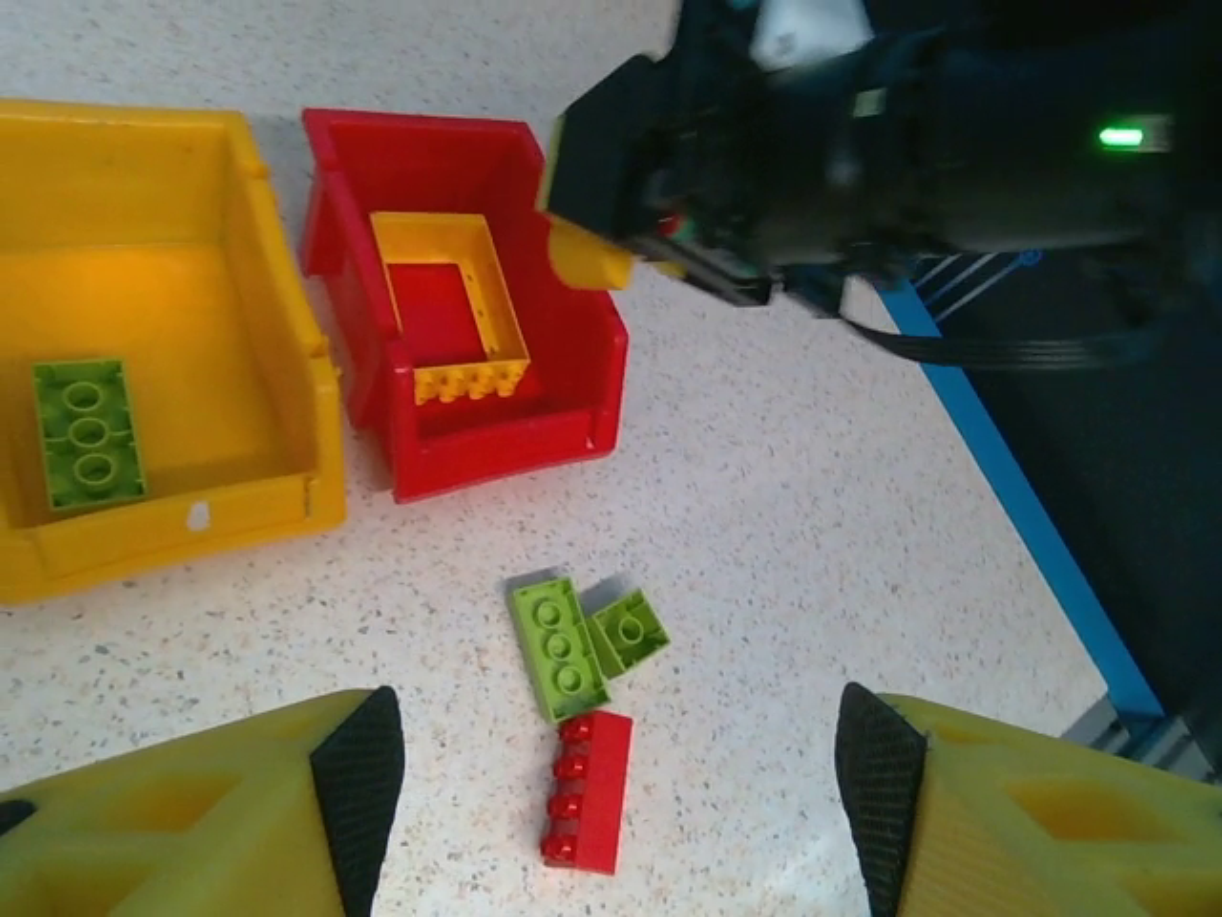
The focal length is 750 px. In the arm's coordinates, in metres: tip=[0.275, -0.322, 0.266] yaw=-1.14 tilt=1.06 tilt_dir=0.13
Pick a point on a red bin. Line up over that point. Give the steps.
Red bin: pixel (573, 413)
Spot straight below the gripper: (318, 824)
Offset right in the picture ≈ 0.079 m
Offset up in the picture ≈ 0.188 m
Picture right, in the arm's axes = (cos(yaw), sin(yaw)) = (cos(-1.14), sin(-1.14)) = (0.418, -0.909)
Picture up, in the arm's axes = (-sin(yaw), cos(yaw)) = (0.909, 0.418)
Move = offset right * picture right + offset up * picture up = 0.079 * (0.418, -0.909) + 0.188 * (0.909, 0.418) = (0.204, 0.007) m
Goal = tip + move = (0.275, -0.322) + (0.204, 0.007) = (0.479, -0.315) m
Length of the move = sqrt(0.204^2 + 0.007^2) = 0.204 m
Lined up already (within 0.02 m)? 0.204 >= 0.02, so no
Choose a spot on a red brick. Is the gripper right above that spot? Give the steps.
Red brick: pixel (583, 795)
Spot straight below the gripper: (318, 824)
Offset right in the picture ≈ 0.099 m
Offset up in the picture ≈ 0.015 m
Picture right, in the arm's axes = (cos(yaw), sin(yaw)) = (cos(-1.14), sin(-1.14)) = (0.418, -0.909)
Picture up, in the arm's axes = (-sin(yaw), cos(yaw)) = (0.909, 0.418)
Move = offset right * picture right + offset up * picture up = 0.099 * (0.418, -0.909) + 0.015 * (0.909, 0.418) = (0.055, -0.084) m
Goal = tip + move = (0.275, -0.322) + (0.055, -0.084) = (0.330, -0.406) m
Length of the move = sqrt(0.055^2 + (-0.084)^2) = 0.100 m
Lined up (within 0.02 m)? 0.100 >= 0.02, so no
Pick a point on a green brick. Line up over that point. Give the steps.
Green brick: pixel (88, 432)
Spot straight below the gripper: (318, 824)
Offset right in the picture ≈ -0.119 m
Offset up in the picture ≈ 0.135 m
Picture right, in the arm's axes = (cos(yaw), sin(yaw)) = (cos(-1.14), sin(-1.14)) = (0.418, -0.909)
Picture up, in the arm's axes = (-sin(yaw), cos(yaw)) = (0.909, 0.418)
Move = offset right * picture right + offset up * picture up = -0.119 * (0.418, -0.909) + 0.135 * (0.909, 0.418) = (0.073, 0.165) m
Goal = tip + move = (0.275, -0.322) + (0.073, 0.165) = (0.348, -0.157) m
Length of the move = sqrt(0.073^2 + 0.165^2) = 0.180 m
Lined up already (within 0.02 m)? 0.180 >= 0.02, so no
